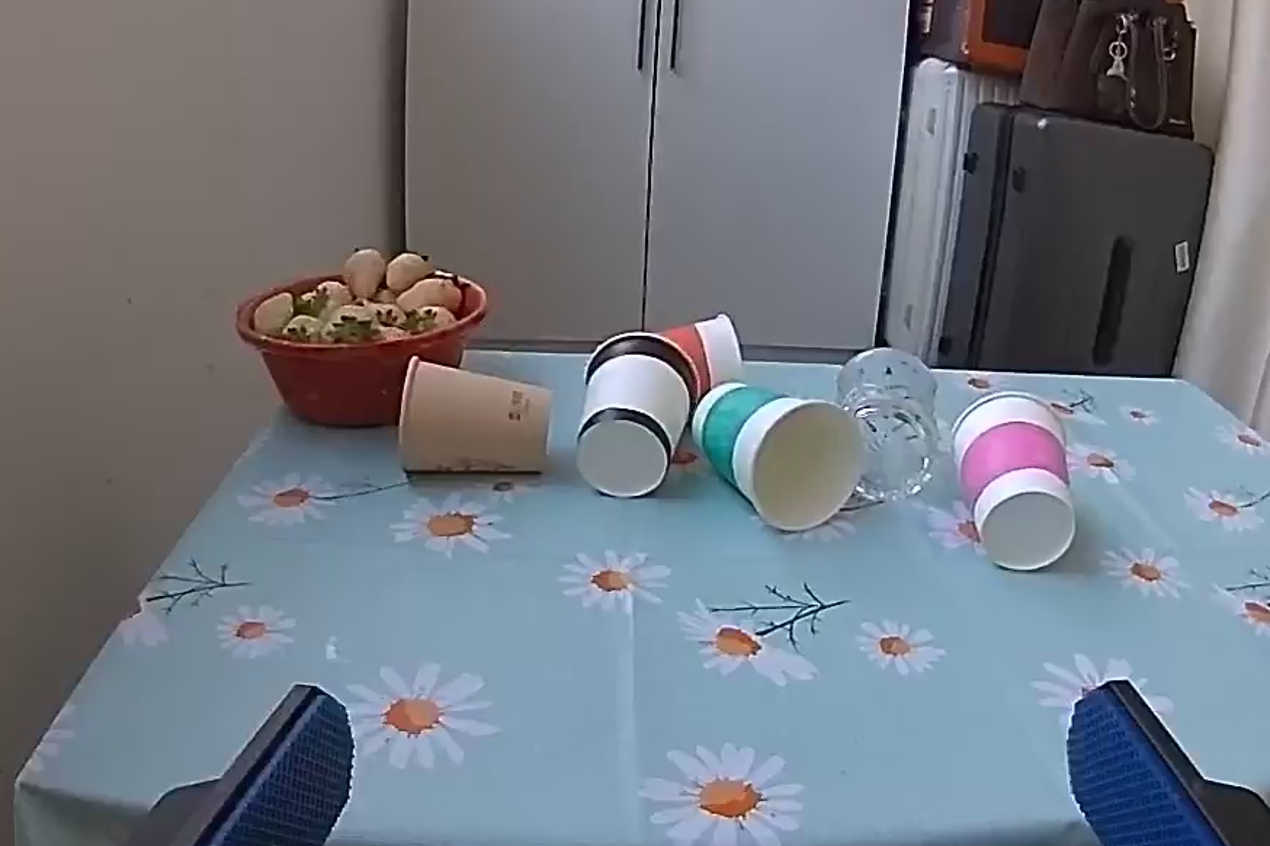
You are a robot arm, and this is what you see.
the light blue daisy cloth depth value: 12 inches
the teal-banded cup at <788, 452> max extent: 4 inches
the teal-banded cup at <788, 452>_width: 3 inches
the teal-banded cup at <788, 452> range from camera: 19 inches
